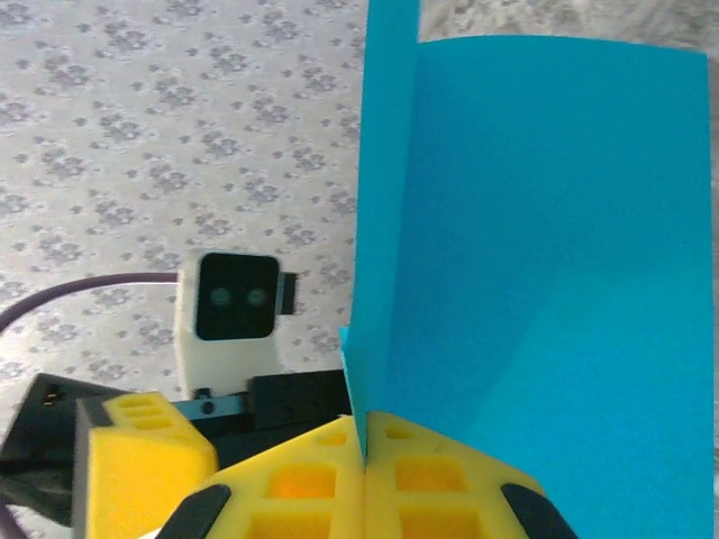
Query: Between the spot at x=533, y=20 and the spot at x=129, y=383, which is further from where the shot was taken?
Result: spot at x=129, y=383
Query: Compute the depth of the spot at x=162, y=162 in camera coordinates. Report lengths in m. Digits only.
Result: 0.602
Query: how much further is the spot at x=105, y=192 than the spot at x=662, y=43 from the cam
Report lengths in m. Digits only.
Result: 0.363
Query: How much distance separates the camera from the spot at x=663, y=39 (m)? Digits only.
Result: 0.225
